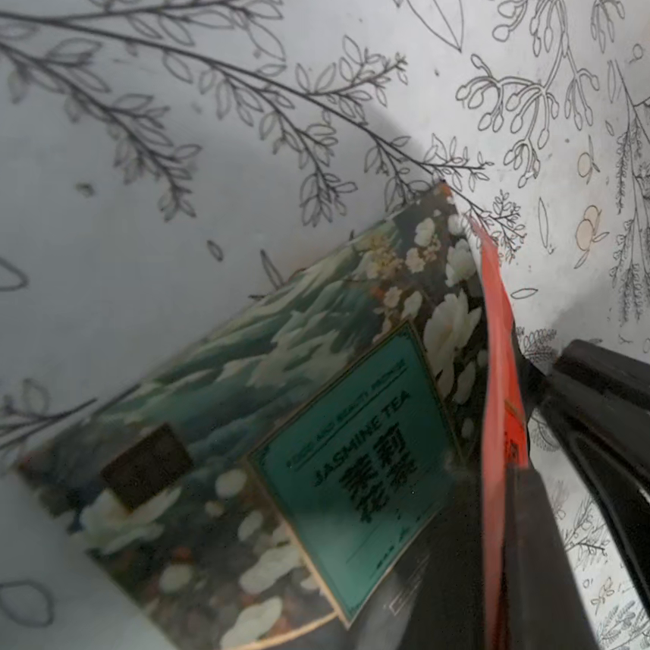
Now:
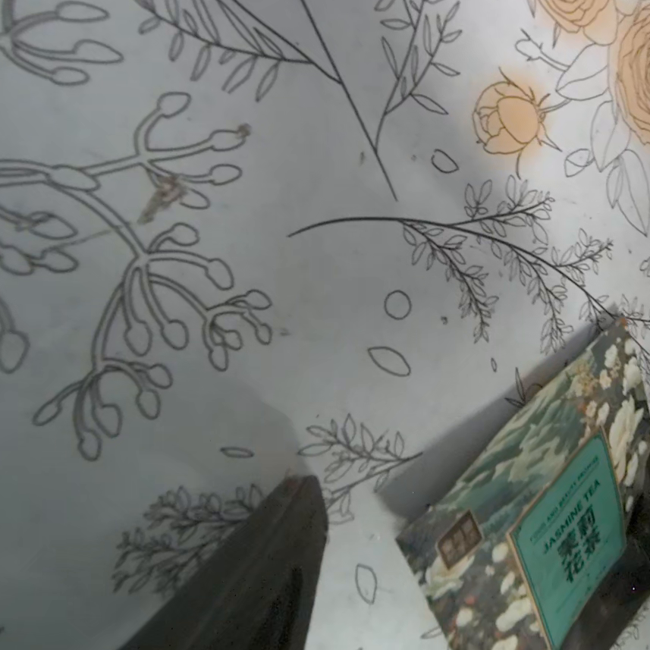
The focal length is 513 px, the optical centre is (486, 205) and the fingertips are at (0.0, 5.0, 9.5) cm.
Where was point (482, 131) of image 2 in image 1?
out of view
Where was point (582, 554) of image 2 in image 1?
[386, 486]
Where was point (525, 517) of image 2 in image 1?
[276, 435]
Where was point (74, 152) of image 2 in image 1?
out of view
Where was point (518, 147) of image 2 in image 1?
out of view
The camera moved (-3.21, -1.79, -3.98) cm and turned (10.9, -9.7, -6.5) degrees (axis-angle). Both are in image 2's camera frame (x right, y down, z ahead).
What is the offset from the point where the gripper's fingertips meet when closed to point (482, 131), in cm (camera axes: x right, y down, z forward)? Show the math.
Match in image 1: out of view, so can't triangulate
Estimated depth ~ 11.9 cm
Right of the camera = (x - centre x) * depth / focal length = (482 - 486) * 11.9 / 513 = -0.1 cm
Down from the camera = (y - centre y) * depth / focal length = (131 - 205) * 11.9 / 513 = -1.7 cm
Offset = (right, down, depth) - fingertips = (-0.1, -1.7, 11.9) - (0.0, 5.0, 9.5) = (-0.1, -6.7, 2.4) cm
Would the fingertips close on that exact spot? no
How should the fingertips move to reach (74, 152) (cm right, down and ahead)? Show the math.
Match in image 1: out of view, so can't triangulate
Estimated depth ~ 7.7 cm
Right of the camera = (x - centre x) * depth / focal length = (74 - 486) * 7.7 / 513 = -6.2 cm
Down from the camera = (y - centre y) * depth / focal length = (152 - 205) * 7.7 / 513 = -0.8 cm
Offset = (right, down, depth) - fingertips = (-6.2, -0.8, 7.7) - (0.0, 5.0, 9.5) = (-6.2, -5.8, -1.8) cm
Would the fingertips close on that exact spot? no
